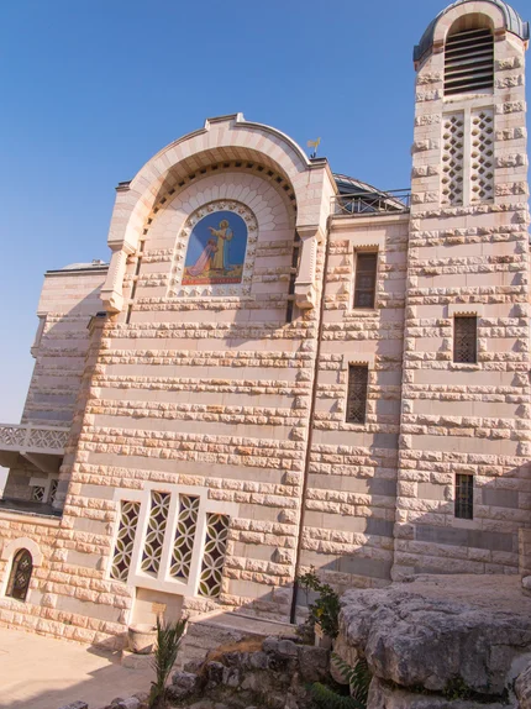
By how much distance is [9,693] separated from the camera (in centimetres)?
858

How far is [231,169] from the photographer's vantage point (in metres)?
14.6

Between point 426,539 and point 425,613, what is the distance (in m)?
5.76

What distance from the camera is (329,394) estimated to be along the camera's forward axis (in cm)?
1192

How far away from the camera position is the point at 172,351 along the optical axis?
13497mm

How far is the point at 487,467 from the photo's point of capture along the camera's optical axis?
33.9 ft

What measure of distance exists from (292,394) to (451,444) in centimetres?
344

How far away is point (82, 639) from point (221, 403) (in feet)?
19.2

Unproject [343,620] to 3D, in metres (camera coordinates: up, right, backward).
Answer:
(-2.69, 0.79, -5.58)

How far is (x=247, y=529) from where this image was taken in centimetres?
1148

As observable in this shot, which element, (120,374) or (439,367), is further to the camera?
(120,374)

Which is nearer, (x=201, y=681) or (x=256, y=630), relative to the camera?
(x=201, y=681)

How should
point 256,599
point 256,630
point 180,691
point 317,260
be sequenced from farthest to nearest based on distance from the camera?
1. point 317,260
2. point 256,599
3. point 256,630
4. point 180,691

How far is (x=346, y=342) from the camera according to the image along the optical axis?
12190 mm

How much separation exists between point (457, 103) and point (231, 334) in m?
7.65

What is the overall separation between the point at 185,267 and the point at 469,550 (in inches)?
367

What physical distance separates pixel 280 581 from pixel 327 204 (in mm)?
8550

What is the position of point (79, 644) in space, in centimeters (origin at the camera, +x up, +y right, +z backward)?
(-622, -399, -1186)

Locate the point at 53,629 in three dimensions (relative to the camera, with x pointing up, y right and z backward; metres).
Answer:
(-6.06, -4.67, -12.18)

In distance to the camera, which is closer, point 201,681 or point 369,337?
point 201,681

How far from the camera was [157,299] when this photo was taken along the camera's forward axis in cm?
1412

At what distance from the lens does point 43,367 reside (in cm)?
2121

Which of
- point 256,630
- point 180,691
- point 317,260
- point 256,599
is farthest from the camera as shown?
point 317,260
